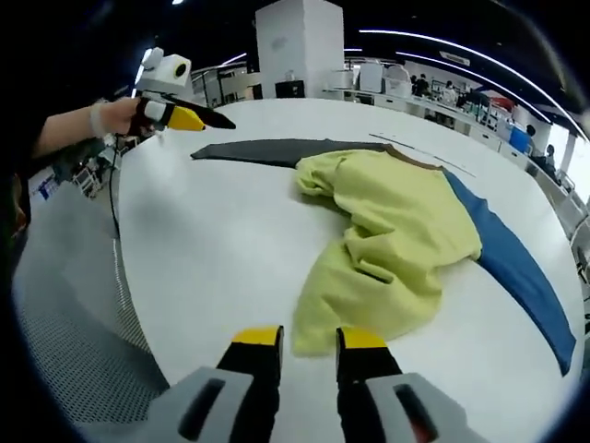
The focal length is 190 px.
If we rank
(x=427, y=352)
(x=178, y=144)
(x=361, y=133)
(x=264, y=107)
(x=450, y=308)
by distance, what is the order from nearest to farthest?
1. (x=427, y=352)
2. (x=450, y=308)
3. (x=361, y=133)
4. (x=178, y=144)
5. (x=264, y=107)

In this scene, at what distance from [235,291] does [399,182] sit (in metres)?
0.195

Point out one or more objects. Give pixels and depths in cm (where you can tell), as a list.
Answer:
- crumpled yellow garment (393, 240): 12.6 cm
- brown ribbed-looking collar band (399, 154)

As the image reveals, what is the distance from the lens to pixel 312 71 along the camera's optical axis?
6.414 ft

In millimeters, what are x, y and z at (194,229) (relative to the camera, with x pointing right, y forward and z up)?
(-142, 217, 8)

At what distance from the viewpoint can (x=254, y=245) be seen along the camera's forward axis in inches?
7.61

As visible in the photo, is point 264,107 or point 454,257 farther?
point 264,107

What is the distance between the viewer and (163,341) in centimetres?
12.0

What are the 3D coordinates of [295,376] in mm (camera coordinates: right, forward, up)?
(-7, 109, -97)

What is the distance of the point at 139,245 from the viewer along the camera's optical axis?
0.671 feet

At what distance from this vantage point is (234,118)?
27.74 inches

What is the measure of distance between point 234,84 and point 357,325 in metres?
6.169

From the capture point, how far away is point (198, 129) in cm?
16.7

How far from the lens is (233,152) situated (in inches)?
14.86

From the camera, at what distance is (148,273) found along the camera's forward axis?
0.564 ft

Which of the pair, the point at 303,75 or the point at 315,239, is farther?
the point at 303,75

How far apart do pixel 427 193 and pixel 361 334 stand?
190 mm

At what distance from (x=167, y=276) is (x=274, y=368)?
172mm
